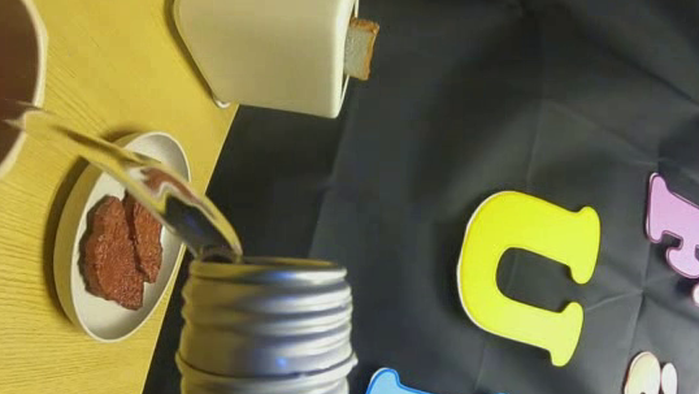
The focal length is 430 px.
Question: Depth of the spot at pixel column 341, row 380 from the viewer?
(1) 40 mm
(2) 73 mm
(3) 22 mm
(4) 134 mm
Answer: (2)

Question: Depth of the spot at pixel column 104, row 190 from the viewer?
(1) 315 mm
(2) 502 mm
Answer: (1)

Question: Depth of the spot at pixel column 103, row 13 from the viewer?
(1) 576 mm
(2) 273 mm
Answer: (2)

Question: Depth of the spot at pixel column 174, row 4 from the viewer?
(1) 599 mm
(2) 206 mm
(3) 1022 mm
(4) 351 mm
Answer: (4)

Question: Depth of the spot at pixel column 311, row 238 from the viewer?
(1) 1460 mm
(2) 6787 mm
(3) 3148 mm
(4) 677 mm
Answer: (4)

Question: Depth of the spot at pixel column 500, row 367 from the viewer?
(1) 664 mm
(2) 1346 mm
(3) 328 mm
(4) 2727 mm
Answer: (1)

